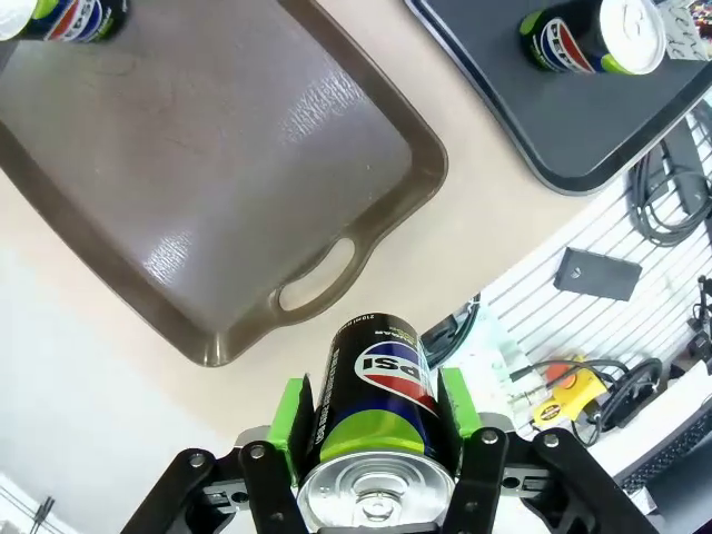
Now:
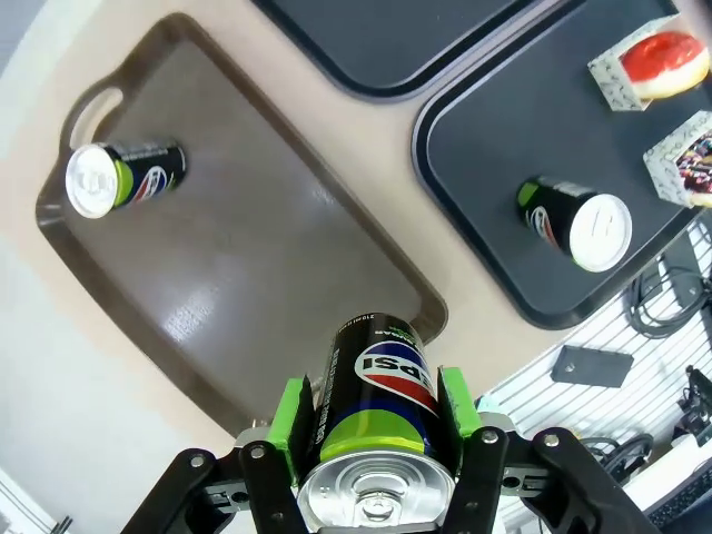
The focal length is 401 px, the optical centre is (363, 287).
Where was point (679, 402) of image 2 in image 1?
[688, 321]
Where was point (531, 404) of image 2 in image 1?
[534, 318]
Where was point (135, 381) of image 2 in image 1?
[69, 297]
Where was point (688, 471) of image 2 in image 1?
[697, 403]
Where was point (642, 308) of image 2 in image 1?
[649, 209]
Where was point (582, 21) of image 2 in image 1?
out of view
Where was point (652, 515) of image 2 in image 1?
[661, 453]
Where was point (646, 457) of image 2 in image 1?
[655, 386]
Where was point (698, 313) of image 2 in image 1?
[702, 222]
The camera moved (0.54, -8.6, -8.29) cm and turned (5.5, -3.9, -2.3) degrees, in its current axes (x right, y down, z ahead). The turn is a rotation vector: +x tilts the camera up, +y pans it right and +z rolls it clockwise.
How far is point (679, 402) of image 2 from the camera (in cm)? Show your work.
Same point in image 1: (688, 321)
Lens distortion: too large to triangulate
Depth by eye ≈ 58.1 cm
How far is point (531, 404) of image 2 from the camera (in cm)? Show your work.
Same point in image 1: (534, 318)
Lens distortion: too large to triangulate
Depth by eye ≈ 61.2 cm
